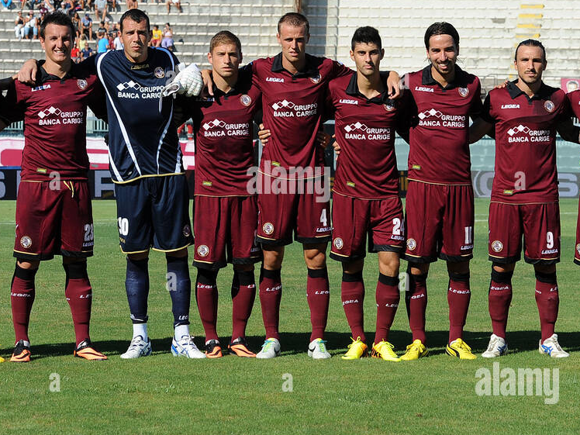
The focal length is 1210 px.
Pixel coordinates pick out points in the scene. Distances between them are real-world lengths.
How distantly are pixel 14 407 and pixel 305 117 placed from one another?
3201 mm

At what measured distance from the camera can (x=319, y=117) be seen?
912 cm

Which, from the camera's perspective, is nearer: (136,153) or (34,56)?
(136,153)

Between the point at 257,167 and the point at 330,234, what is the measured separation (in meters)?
0.78

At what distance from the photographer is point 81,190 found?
8.90 metres

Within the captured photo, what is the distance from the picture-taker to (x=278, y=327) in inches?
400

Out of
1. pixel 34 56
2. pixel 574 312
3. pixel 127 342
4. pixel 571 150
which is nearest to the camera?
pixel 127 342

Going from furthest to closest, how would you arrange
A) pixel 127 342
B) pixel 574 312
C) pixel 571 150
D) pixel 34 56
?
pixel 34 56 > pixel 571 150 > pixel 574 312 > pixel 127 342

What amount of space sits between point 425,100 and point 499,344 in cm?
193

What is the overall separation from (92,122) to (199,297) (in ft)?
67.3

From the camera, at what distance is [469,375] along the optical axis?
8.19m

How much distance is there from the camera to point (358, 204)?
907cm

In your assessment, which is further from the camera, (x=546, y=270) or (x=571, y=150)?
(x=571, y=150)

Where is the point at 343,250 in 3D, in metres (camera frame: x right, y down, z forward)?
(0.41, 0.25, 9.09)

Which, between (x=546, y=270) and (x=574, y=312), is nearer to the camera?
(x=546, y=270)

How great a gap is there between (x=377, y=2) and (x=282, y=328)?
32.0 meters

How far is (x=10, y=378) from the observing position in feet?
26.2

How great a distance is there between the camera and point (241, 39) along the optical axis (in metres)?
39.9

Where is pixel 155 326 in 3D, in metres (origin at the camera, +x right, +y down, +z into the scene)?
(-1.19, 0.96, 10.65)

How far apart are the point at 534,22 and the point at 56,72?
110 ft

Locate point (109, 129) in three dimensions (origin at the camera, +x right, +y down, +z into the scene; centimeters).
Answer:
(-135, -66, 905)

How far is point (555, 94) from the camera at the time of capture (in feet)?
30.5

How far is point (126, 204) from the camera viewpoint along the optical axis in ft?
29.5
